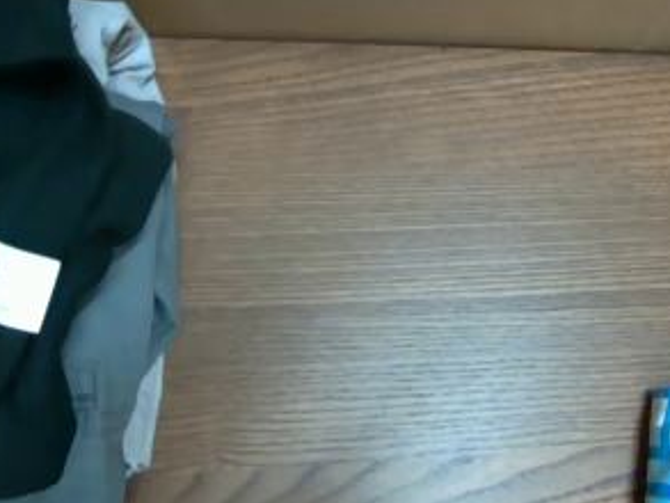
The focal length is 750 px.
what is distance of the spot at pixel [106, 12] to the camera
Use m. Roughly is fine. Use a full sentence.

The range from the camera to the spot at pixel [106, 12] is 0.40 m.

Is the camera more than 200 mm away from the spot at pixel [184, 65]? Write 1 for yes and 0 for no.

1

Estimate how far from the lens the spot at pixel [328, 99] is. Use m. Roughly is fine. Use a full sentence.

From the lens, the spot at pixel [328, 99] is about 0.47 m away.

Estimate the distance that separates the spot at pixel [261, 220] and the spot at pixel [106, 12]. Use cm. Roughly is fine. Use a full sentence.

The distance separating the spot at pixel [261, 220] and the spot at pixel [106, 12] is roughly 13 cm.

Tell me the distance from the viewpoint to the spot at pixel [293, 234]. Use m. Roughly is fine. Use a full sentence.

The spot at pixel [293, 234] lies at roughly 0.44 m from the camera.

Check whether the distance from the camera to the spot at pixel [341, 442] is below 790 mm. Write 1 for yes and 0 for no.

1

